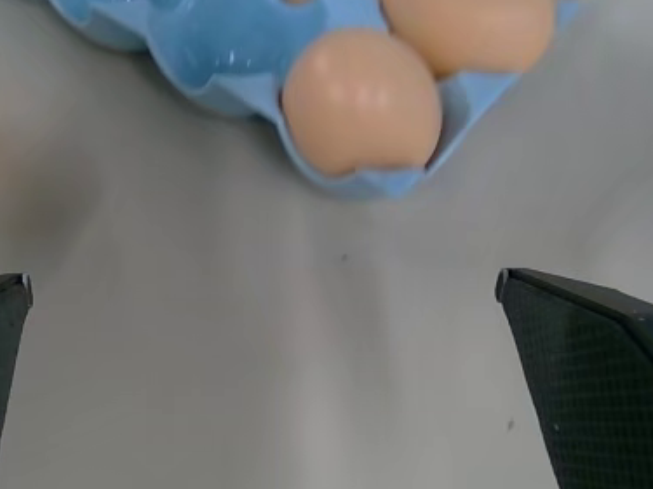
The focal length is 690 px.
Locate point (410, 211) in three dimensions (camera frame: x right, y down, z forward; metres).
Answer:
(0.023, -0.010, 0.201)

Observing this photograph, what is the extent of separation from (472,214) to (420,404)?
0.203ft

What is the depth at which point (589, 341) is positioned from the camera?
0.083m

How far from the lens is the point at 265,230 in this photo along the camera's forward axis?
0.192 meters

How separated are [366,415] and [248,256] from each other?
5.3 centimetres

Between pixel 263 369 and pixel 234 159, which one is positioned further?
pixel 234 159

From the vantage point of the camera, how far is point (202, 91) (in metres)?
0.187

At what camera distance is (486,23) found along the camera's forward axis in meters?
0.194

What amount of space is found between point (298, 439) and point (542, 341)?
0.079m

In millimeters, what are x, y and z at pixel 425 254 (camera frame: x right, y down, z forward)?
(27, 3, 193)

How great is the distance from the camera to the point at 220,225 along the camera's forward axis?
0.625 ft

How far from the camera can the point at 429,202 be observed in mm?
204

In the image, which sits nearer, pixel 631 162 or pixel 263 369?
pixel 263 369

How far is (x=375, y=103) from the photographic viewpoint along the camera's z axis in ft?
0.561

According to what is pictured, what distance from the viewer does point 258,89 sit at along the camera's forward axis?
0.591ft

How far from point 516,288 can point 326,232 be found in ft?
0.319

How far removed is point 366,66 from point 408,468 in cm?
9.6

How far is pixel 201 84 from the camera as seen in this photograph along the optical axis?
0.644ft

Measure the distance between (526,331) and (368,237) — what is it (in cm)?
9.7

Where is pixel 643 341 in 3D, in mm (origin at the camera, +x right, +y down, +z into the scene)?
(32, 10, 76)

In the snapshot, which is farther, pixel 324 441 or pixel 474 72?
pixel 474 72
